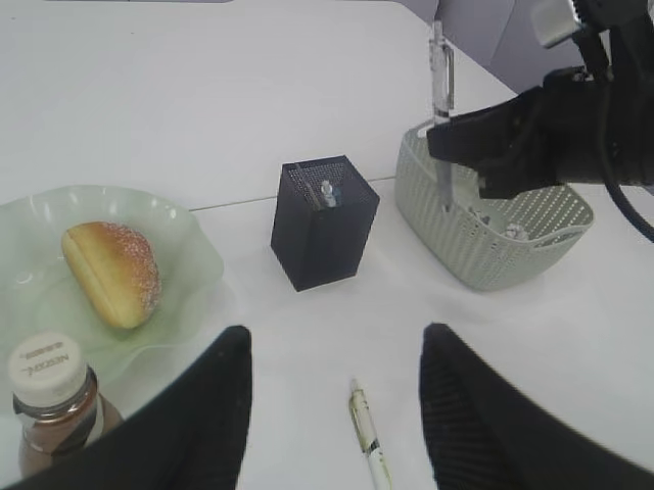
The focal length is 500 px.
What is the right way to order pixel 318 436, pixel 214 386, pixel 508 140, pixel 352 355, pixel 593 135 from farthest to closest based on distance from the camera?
pixel 352 355 > pixel 318 436 > pixel 508 140 > pixel 593 135 > pixel 214 386

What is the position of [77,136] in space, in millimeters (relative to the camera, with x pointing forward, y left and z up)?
(626, 310, 112)

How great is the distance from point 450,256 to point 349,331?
0.480 ft

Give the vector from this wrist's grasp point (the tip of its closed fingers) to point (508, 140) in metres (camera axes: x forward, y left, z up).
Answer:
(0.232, -0.123, 0.092)

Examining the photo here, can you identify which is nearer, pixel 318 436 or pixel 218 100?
pixel 318 436

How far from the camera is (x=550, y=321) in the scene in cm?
54.1

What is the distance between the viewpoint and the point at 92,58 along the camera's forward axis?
0.768 metres

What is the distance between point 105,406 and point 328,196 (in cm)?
24.5

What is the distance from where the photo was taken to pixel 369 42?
101.5 centimetres

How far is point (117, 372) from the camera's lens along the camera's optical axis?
0.371m

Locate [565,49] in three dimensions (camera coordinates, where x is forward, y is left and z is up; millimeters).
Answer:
(1084, -507, 381)

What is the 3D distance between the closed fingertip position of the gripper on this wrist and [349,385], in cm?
33.7

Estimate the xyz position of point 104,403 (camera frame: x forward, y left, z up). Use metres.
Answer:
(0.284, 0.125, -0.099)

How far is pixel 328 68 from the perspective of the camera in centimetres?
89.3

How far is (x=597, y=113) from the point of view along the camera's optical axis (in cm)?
31.9

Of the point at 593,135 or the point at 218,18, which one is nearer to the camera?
the point at 593,135

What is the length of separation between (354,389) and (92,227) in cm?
26.9

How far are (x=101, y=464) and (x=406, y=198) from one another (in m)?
0.551

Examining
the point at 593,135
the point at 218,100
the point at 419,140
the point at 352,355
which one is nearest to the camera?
the point at 593,135

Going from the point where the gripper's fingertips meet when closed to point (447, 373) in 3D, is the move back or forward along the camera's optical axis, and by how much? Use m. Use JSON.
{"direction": "back", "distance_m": 0.024}

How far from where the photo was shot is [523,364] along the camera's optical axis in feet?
1.611

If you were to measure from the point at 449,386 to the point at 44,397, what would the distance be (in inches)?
8.27

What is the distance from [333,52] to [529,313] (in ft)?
2.031

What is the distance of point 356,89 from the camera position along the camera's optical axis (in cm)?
85.7

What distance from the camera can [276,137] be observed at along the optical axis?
2.319ft

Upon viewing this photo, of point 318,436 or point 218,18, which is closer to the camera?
point 318,436

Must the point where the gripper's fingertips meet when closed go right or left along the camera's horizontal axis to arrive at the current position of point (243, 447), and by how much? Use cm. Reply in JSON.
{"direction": "left", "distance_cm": 2.1}
